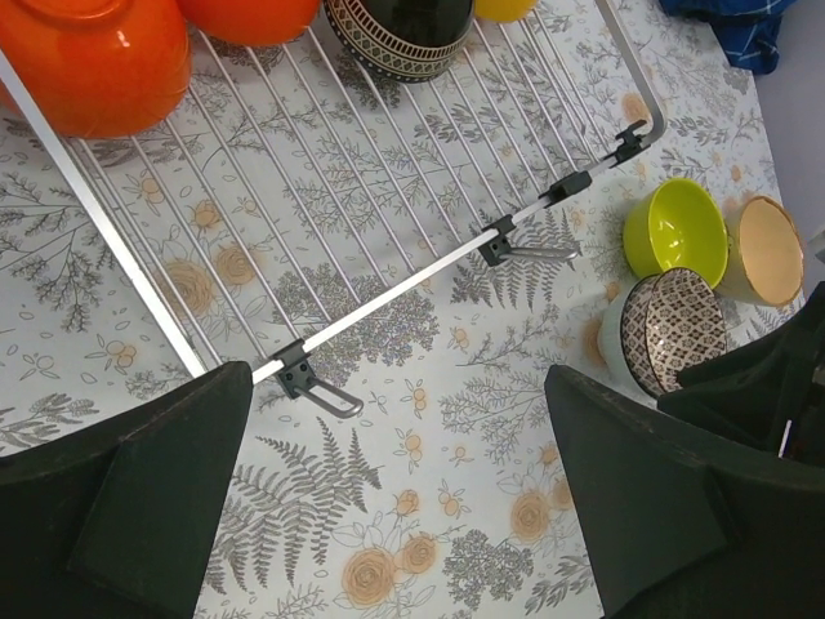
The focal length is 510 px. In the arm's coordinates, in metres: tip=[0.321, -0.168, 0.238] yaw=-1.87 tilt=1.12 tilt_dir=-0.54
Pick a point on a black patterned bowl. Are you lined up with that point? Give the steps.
Black patterned bowl: pixel (407, 41)
Going straight down, the gripper lands at: (255, 394)
Gap right in the picture ≈ 0.068 m
Gap up in the picture ≈ 0.229 m
Picture right, in the arm's axes = (cos(yaw), sin(yaw)) = (cos(-1.87), sin(-1.87)) = (-0.295, -0.956)
Picture up, in the arm's axes = (-sin(yaw), cos(yaw)) = (0.956, -0.295)
Move = gap right · picture right + gap up · picture up = 0.068 · (-0.295, -0.956) + 0.229 · (0.956, -0.295) = (0.199, -0.133) m
Goal = tip + move = (0.321, -0.168) + (0.199, -0.133) = (0.520, -0.301) m
Length of the move = √(0.199² + (-0.133)²) = 0.239 m
Lined up (within 0.02 m)? 0.239 ≥ 0.02, so no
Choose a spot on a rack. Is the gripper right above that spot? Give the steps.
Rack: pixel (307, 187)
Going straight down, the gripper lands at: (255, 394)
Gap right in the picture ≈ 0.028 m
Gap up in the picture ≈ 0.151 m
Picture right, in the arm's axes = (cos(yaw), sin(yaw)) = (cos(-1.87), sin(-1.87)) = (-0.295, -0.956)
Picture up, in the arm's axes = (-sin(yaw), cos(yaw)) = (0.956, -0.295)
Move = gap right · picture right + gap up · picture up = 0.028 · (-0.295, -0.956) + 0.151 · (0.956, -0.295) = (0.136, -0.071) m
Goal = tip + move = (0.321, -0.168) + (0.136, -0.071) = (0.457, -0.239) m
Length of the move = √(0.136² + (-0.071)²) = 0.153 m
Lined up (within 0.02 m)? 0.153 ≥ 0.02, so no
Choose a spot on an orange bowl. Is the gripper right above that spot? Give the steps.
Orange bowl: pixel (241, 22)
Going straight down, the gripper lands at: (255, 394)
Gap right in the picture ≈ -0.035 m
Gap up in the picture ≈ 0.218 m
Picture right, in the arm's axes = (cos(yaw), sin(yaw)) = (cos(-1.87), sin(-1.87)) = (-0.295, -0.956)
Picture up, in the arm's axes = (-sin(yaw), cos(yaw)) = (0.956, -0.295)
Move = gap right · picture right + gap up · picture up = -0.035 · (-0.295, -0.956) + 0.218 · (0.956, -0.295) = (0.219, -0.031) m
Goal = tip + move = (0.321, -0.168) + (0.219, -0.031) = (0.540, -0.199) m
Length of the move = √(0.219² + (-0.031)²) = 0.221 m
Lined up (within 0.02 m)? 0.221 ≥ 0.02, so no
